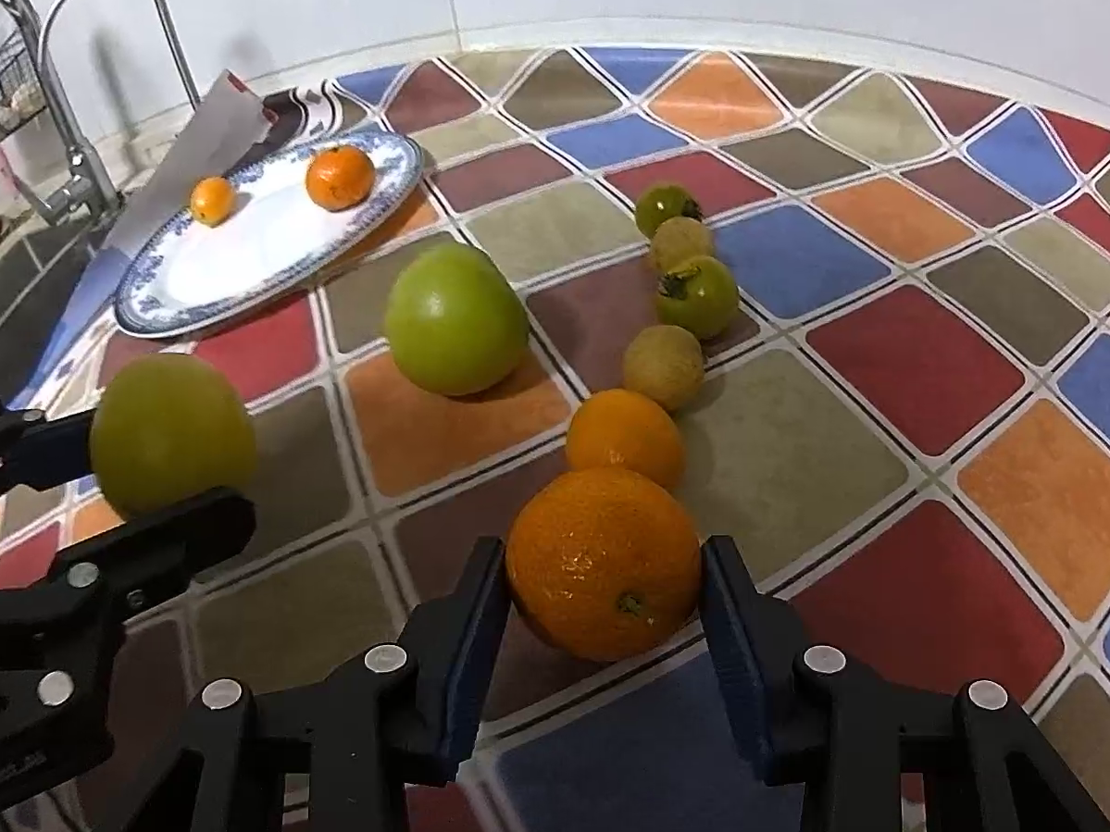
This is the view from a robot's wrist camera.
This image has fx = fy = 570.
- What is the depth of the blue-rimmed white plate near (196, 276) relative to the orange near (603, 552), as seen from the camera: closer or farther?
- farther
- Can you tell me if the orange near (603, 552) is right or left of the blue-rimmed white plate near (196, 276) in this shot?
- right
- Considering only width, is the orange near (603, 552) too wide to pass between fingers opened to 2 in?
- no
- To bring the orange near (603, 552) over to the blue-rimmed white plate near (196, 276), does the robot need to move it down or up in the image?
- up
